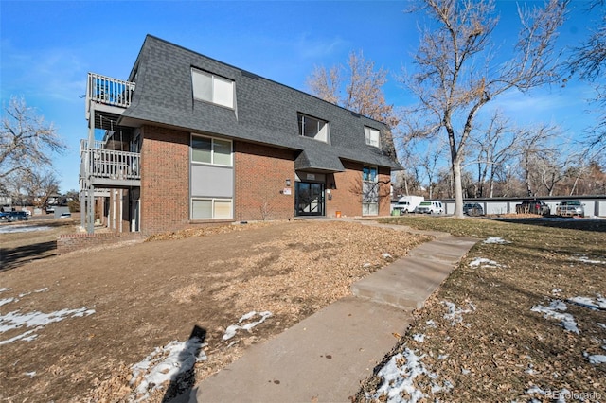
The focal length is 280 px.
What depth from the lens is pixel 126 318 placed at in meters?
3.98

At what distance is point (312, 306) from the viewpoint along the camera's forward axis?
4055 millimetres

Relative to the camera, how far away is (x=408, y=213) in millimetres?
36594

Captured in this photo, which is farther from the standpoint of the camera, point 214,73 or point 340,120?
point 340,120

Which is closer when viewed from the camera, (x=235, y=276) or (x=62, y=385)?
(x=62, y=385)

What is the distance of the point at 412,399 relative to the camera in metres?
2.17

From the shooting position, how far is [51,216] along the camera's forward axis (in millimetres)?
48844

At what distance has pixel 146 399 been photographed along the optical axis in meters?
2.34

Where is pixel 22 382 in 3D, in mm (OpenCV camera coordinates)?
(-2763, 1785, 2738)

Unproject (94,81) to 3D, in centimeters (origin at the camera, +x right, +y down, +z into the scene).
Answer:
(-836, -480, 1114)

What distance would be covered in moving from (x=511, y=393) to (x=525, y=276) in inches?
135

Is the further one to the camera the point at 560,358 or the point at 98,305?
the point at 98,305

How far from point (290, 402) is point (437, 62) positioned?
819 inches

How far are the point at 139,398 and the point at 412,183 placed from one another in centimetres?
5684

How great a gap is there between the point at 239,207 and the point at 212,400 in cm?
1164

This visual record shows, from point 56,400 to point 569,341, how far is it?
16.1ft

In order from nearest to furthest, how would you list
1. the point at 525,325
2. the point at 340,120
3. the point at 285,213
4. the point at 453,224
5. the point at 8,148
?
the point at 525,325, the point at 453,224, the point at 285,213, the point at 340,120, the point at 8,148

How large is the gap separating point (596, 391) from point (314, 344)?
7.53 ft

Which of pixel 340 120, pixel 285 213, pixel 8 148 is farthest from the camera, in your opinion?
pixel 8 148

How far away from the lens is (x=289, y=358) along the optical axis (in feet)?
9.19

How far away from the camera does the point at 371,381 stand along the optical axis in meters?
2.42

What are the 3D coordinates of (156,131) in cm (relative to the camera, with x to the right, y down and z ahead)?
(-583, -281, 1109)

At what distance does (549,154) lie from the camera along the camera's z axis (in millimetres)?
16797
